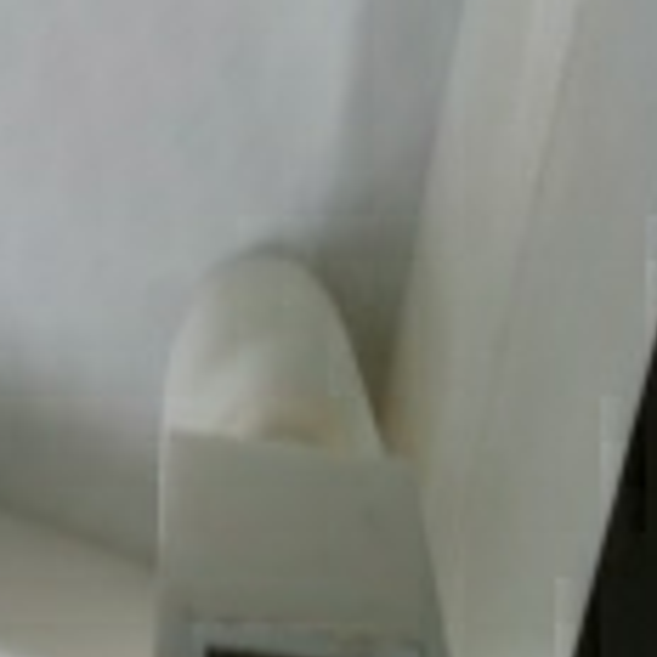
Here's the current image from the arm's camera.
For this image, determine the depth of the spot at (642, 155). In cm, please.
12.3 cm.
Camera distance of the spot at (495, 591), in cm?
13.1 cm.
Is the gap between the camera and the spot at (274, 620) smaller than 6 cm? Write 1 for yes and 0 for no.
0
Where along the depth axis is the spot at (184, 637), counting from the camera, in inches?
3.5 in.
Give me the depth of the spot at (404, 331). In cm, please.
14.4 cm.
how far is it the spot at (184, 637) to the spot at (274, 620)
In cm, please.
0.9 cm.
